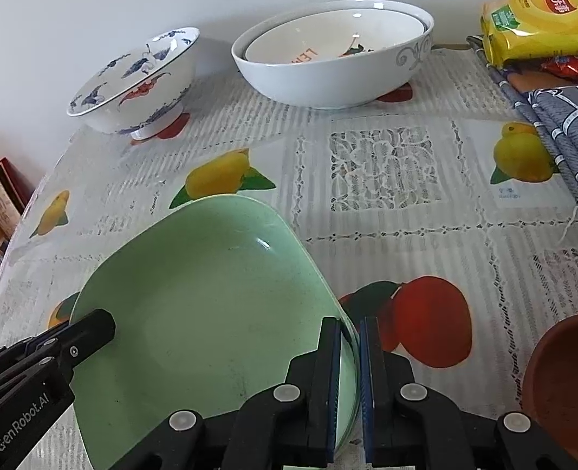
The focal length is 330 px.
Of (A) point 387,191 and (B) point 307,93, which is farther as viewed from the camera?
(B) point 307,93

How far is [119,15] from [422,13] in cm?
40.5

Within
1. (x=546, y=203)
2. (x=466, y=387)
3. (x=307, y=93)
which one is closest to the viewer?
(x=466, y=387)

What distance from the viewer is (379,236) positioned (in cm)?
20.1

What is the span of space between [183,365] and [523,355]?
0.176 meters

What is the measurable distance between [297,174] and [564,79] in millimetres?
316

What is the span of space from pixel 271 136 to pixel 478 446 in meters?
0.274

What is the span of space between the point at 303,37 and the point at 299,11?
0.123 feet

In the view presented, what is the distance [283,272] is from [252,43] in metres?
0.268

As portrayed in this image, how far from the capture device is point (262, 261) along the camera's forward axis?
171 millimetres

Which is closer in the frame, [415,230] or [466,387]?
[466,387]

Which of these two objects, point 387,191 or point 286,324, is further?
point 387,191

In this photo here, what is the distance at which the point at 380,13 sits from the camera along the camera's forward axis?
0.308m

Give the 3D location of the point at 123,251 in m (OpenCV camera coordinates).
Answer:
(-0.094, 0.008, 0.173)

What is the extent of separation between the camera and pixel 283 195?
0.243m

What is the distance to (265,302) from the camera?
0.159 meters

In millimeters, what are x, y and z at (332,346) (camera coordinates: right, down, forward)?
(12, 32, 92)

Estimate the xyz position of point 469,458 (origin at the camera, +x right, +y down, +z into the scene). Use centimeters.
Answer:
(3.2, 4.3, 4.6)

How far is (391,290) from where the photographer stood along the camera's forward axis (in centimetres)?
17.8

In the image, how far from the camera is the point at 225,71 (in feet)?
1.379

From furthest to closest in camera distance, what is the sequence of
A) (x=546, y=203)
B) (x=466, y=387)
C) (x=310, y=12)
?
1. (x=310, y=12)
2. (x=546, y=203)
3. (x=466, y=387)

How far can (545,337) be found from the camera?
0.362 feet

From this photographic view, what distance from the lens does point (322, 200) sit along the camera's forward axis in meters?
0.230
